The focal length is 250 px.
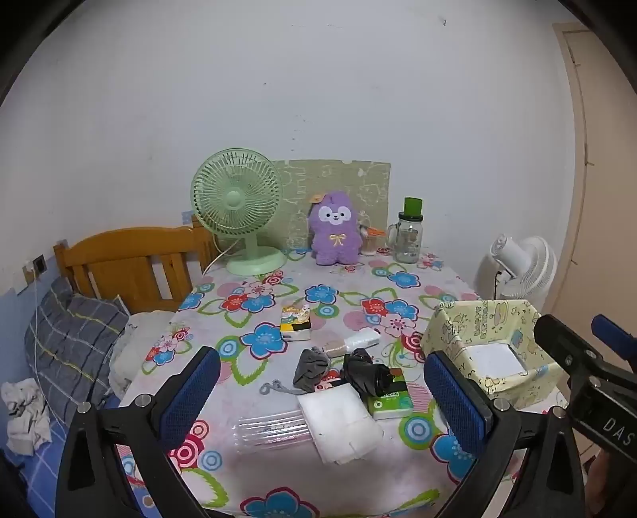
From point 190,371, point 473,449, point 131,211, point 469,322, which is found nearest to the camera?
point 473,449

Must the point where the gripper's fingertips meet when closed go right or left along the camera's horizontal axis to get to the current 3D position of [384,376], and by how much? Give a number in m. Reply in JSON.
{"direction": "right", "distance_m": 0.070}

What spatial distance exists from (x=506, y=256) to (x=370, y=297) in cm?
56.6

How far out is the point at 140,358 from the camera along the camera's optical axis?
434 mm

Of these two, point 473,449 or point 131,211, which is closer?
point 473,449

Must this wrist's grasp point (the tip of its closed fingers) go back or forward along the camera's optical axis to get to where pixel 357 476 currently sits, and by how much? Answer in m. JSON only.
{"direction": "forward", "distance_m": 0.066}

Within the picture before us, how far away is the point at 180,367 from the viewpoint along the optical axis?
0.33 metres

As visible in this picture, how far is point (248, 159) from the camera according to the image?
0.47m

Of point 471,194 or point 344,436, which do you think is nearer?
point 344,436

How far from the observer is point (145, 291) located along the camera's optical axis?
31.10 inches

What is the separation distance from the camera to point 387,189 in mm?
723

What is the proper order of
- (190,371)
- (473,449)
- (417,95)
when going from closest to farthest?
(473,449)
(190,371)
(417,95)

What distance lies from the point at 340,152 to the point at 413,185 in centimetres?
25.8

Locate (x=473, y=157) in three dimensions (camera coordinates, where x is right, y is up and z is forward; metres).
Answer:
(0.543, 0.431, 0.667)

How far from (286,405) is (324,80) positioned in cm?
80.1

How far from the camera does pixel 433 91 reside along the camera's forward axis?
0.56m

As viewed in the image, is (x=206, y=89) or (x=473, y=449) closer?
(x=473, y=449)

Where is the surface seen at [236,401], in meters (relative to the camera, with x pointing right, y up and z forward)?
(-0.115, -0.166, 0.289)

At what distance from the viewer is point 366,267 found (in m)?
0.66

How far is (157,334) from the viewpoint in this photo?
50.9 cm

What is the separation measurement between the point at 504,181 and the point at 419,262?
53.8cm

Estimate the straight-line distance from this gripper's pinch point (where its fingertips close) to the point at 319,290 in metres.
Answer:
0.42

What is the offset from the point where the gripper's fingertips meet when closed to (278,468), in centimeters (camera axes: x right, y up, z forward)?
(-4.6, -17.3, 7.6)

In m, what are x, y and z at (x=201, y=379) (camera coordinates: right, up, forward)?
(-0.048, -0.040, 0.083)

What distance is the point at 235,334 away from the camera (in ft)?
1.35

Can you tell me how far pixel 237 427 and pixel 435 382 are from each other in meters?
0.26

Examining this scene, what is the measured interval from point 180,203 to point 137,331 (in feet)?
1.41
